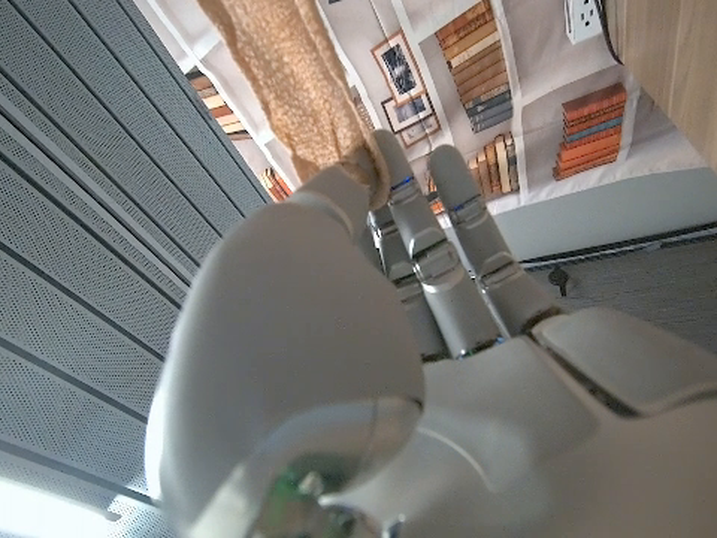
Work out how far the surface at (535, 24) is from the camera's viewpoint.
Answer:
0.612 meters.
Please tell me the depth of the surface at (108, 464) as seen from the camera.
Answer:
1.111 meters.
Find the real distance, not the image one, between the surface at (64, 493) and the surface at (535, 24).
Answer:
1.627 meters.
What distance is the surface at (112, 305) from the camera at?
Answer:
1.224 meters.
